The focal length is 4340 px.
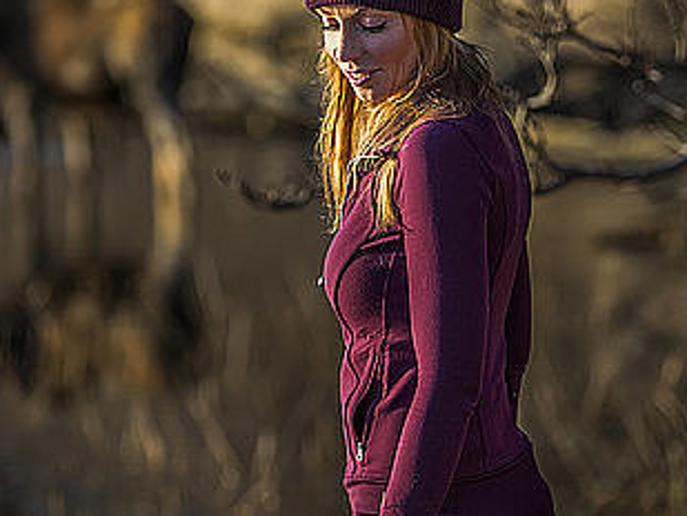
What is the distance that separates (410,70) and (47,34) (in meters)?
24.7

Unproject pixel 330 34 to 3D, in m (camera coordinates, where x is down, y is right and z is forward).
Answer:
(-0.31, -0.02, 6.10)

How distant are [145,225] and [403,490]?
22.3m

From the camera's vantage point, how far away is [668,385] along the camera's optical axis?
17.2 m

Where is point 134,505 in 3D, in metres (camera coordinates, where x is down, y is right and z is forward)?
(0.80, -0.68, 14.05)

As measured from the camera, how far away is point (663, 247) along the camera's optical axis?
25.1 metres

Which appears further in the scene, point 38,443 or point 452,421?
point 38,443

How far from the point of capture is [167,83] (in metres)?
30.1

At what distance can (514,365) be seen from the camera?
6302mm

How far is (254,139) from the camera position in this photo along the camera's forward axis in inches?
1398

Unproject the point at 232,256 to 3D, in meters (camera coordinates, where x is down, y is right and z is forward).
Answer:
(-0.01, -0.64, 24.97)

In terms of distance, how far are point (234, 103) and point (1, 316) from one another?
16.1 m

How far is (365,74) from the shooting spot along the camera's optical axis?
601 centimetres

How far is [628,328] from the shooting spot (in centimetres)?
2010

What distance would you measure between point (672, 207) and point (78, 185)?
5183 mm

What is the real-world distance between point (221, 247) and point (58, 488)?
11.2 meters

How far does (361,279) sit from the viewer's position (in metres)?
5.81

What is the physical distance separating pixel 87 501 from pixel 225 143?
21.4m

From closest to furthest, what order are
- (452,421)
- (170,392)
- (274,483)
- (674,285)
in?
(452,421) → (274,483) → (170,392) → (674,285)

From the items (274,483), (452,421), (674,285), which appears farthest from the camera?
(674,285)

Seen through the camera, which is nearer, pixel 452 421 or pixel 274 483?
pixel 452 421

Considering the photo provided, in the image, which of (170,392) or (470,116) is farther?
(170,392)

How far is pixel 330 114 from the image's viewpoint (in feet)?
20.8
